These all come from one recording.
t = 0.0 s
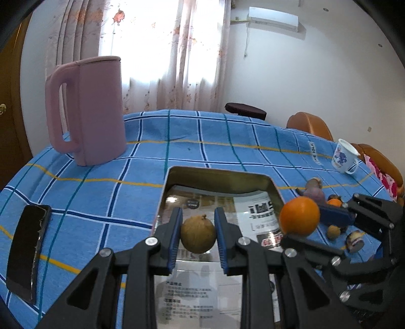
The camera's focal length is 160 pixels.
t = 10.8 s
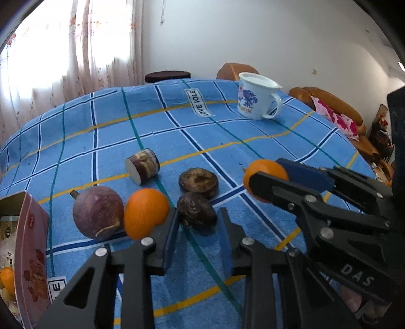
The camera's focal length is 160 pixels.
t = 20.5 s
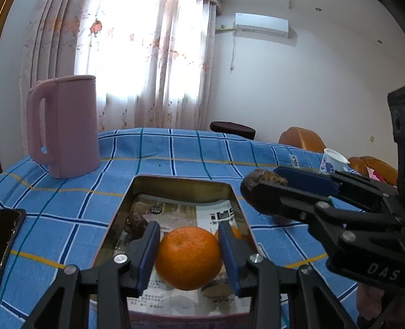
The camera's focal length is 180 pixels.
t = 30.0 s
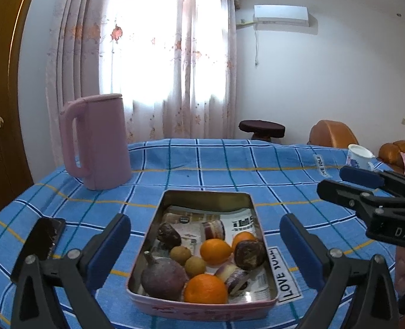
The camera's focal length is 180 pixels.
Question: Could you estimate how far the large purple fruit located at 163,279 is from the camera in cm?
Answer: 15.0cm

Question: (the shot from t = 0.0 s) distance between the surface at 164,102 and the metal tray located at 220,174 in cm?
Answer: 128.1cm

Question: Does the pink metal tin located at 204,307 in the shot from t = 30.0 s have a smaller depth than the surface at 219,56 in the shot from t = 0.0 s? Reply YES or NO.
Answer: YES

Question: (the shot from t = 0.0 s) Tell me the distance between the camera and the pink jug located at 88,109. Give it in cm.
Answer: 21.2cm

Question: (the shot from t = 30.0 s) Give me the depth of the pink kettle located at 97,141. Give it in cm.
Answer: 34.5cm

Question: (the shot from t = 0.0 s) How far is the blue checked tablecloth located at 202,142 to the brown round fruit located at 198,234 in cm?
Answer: 30.0cm

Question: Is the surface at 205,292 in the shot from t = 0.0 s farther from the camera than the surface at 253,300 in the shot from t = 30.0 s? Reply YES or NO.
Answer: NO

